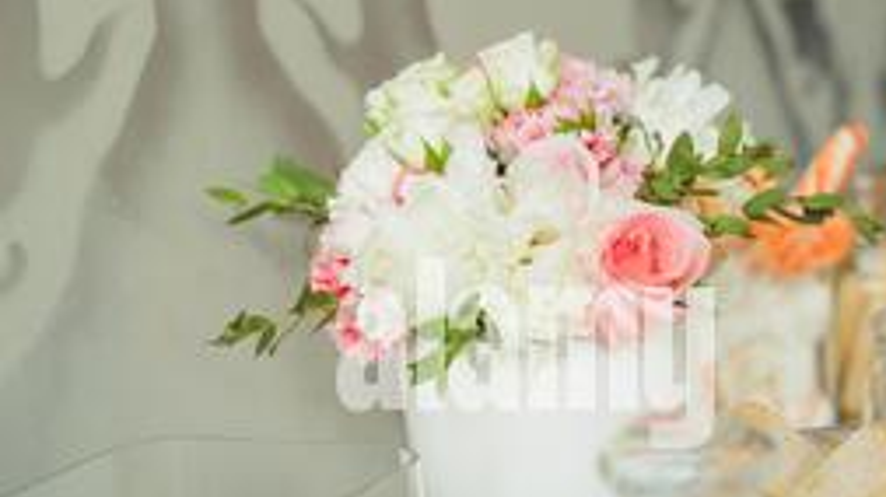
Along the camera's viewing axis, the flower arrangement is 41.6 inches out.
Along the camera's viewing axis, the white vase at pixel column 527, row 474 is 43.6 inches out.
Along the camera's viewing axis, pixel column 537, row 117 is 43.1 inches out.
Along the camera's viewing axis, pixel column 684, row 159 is 43.5 inches out.
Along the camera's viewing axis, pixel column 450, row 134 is 43.0 inches out.
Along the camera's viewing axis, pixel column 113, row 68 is 49.7 inches out.
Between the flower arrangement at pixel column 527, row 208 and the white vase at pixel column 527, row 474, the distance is 5.1 inches.
